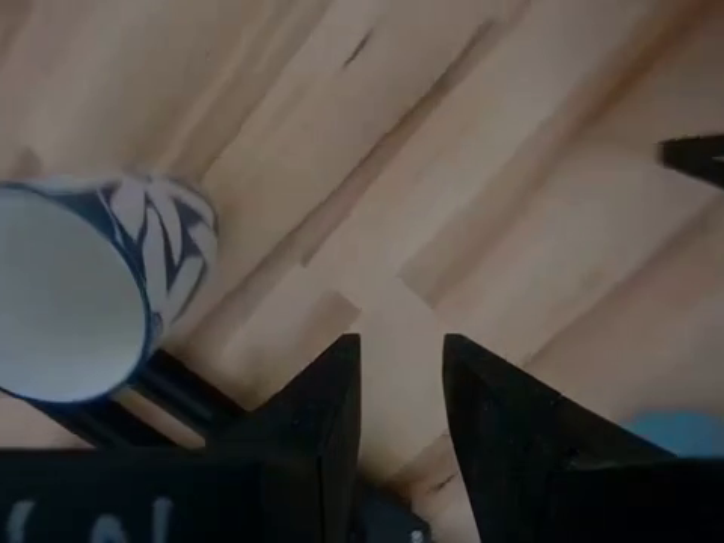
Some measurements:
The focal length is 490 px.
side-to-side offset of the leaf-patterned white mug at (46,287) from fingertips
Reply in plain English.
Answer:
Lining my fingers up with the leaf-patterned white mug at (46,287) takes a sideways move of 0.120 m to the left.
How far is it, along the gripper's heading, from the fingertips to the leaf-patterned white mug at (46,287)? Reply in plain English.
Answer:
The gripper's remaining advance to be level with the leaf-patterned white mug at (46,287) is 0.059 m.
